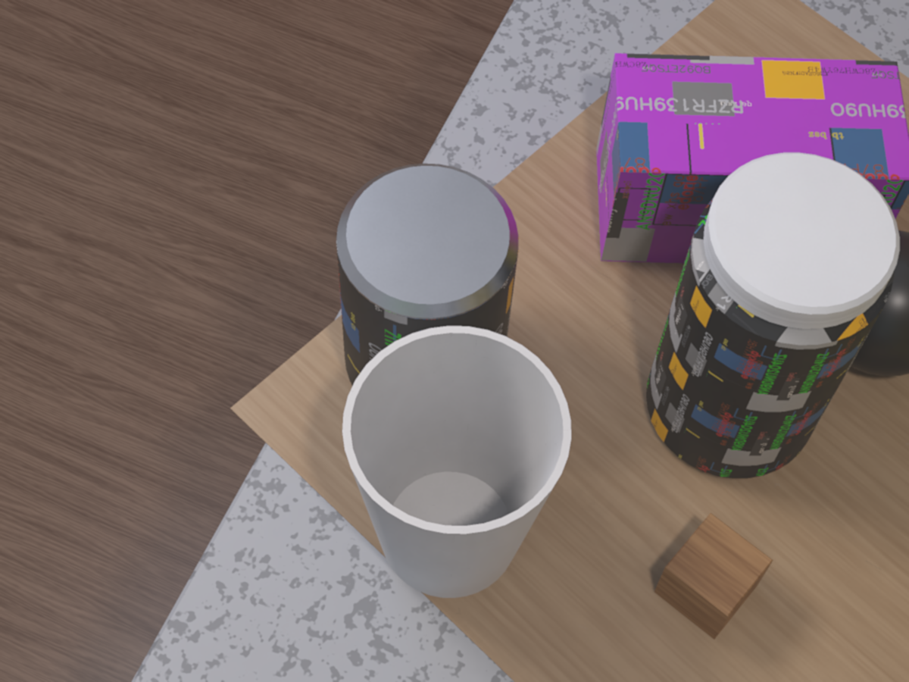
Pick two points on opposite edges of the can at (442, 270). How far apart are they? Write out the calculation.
Actual size ≈ 7.2 cm
Endpoints: (338, 278), (516, 265)
Size in pixels = √((516 - 338)² + (278 - 265)²) = 178 px
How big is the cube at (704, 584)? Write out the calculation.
Actual size ≈ 4.2 cm
Endpoints: (682, 613), (742, 537)
Size in pixels = √((742 - 682)² + (613 - 537)²) = 97 px
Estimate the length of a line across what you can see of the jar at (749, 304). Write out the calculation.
Actual size ≈ 7.6 cm
Endpoints: (683, 267), (851, 362)
Size in pixels = √((851 - 683)² + (362 - 267)²) = 193 px
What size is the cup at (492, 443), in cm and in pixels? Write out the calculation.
Actual size ≈ 8.5 cm
Endpoints: (361, 495), (569, 414)
Size in pixels = √((569 - 361)² + (495 - 414)²) = 223 px
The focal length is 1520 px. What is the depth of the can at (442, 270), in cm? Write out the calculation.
Distance = focal length · actual size / size in pixels = 1520 · 7.2 / 178 = 61.5 cm
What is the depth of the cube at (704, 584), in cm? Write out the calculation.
Distance = focal length · actual size / size in pixels = 1520 · 4.2 / 97 = 65.8 cm
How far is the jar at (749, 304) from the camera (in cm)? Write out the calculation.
Distance = focal length · actual size / size in pixels = 1520 · 7.6 / 193 = 59.9 cm
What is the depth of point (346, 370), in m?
0.702
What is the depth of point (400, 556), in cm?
61.5
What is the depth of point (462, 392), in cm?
62.8
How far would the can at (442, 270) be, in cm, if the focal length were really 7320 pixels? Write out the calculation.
Distance = focal length · actual size / size in pixels = 7320 · 7.2 / 178 = 296.1 cm
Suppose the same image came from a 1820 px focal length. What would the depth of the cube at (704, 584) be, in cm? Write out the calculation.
Distance = focal length · actual size / size in pixels = 1820 · 4.2 / 97 = 78.8 cm
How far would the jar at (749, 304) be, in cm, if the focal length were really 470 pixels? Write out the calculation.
Distance = focal length · actual size / size in pixels = 470 · 7.6 / 193 = 18.5 cm
